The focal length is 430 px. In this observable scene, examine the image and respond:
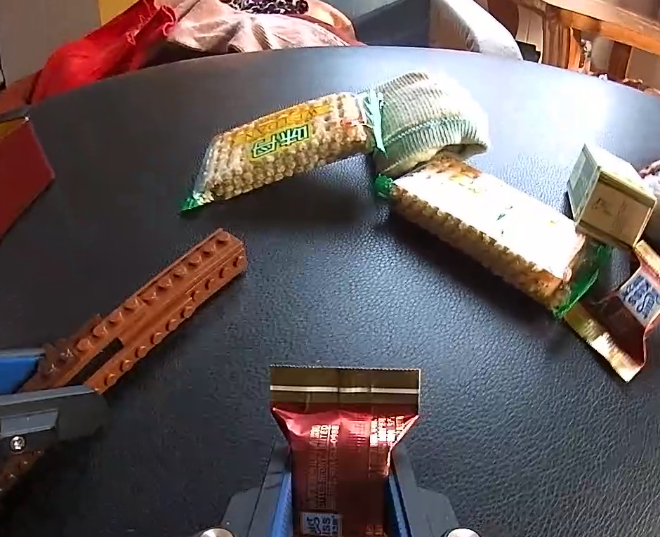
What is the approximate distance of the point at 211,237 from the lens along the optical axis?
180 millimetres

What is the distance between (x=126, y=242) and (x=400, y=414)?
0.174 metres

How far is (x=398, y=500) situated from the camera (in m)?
0.086

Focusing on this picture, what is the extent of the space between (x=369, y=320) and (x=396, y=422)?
0.067 metres

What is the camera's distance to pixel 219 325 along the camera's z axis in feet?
0.557

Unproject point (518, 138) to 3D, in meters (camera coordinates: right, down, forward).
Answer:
(0.128, -0.094, 0.271)

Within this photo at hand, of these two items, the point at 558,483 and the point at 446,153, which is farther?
the point at 446,153

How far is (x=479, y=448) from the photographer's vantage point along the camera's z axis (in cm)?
12.8

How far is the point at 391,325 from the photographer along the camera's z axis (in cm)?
16.5

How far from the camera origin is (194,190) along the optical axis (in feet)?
0.750

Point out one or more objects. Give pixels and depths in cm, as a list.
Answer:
- red wrapper [637,299]: 14.3 cm
- cracker pack [280,153]: 21.2 cm
- small green box [611,197]: 15.9 cm
- brown brick strip [169,299]: 15.7 cm
- green knitted pouch [430,124]: 21.0 cm

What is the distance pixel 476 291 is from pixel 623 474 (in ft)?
0.316

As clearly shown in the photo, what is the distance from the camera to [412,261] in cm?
18.9

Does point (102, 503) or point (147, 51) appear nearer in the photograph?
point (102, 503)

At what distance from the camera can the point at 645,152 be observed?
10.83 inches

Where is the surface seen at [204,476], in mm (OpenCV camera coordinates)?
(-42, 67, 126)

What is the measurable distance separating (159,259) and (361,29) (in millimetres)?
833

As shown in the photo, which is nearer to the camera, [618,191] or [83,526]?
[83,526]
